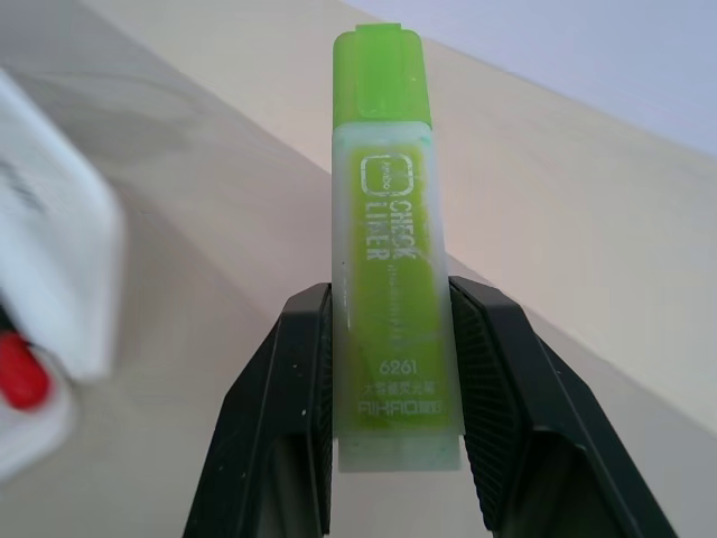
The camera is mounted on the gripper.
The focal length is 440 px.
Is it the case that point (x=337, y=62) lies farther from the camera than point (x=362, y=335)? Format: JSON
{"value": true}
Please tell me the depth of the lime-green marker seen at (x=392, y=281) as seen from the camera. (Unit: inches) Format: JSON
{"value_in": 3.4}
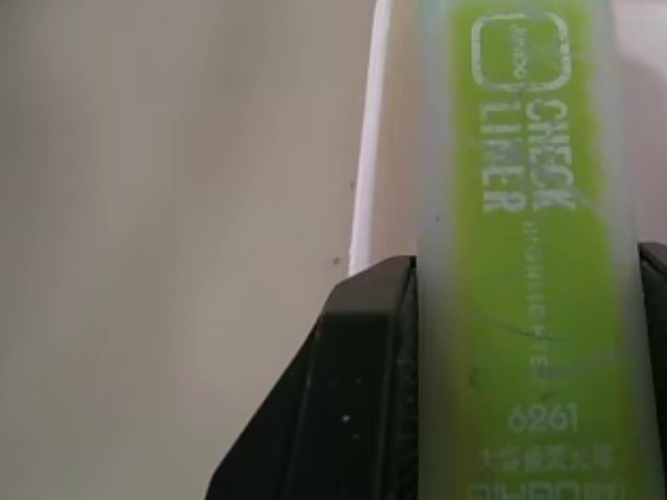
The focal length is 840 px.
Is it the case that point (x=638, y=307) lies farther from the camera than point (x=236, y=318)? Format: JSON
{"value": false}
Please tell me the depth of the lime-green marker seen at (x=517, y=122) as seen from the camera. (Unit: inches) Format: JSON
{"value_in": 3.7}
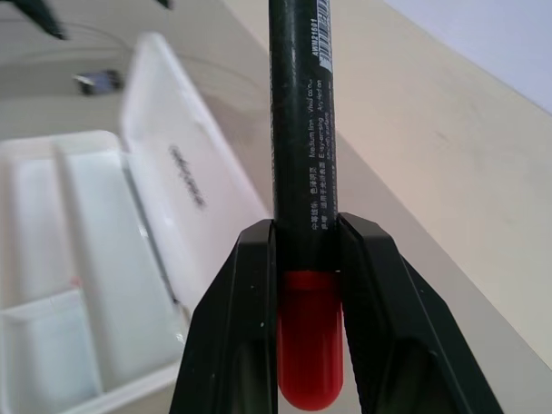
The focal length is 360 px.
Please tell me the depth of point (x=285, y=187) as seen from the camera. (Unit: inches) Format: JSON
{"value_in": 3.6}
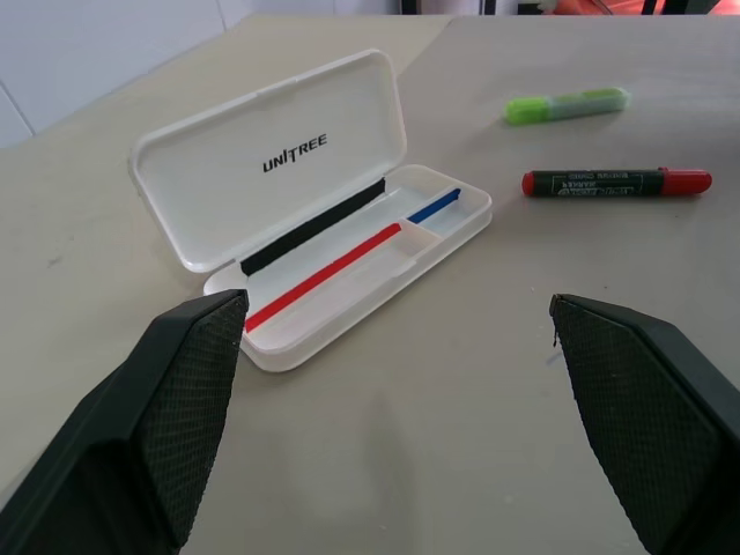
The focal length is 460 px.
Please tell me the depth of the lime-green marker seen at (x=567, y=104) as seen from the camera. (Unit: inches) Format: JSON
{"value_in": 15.1}
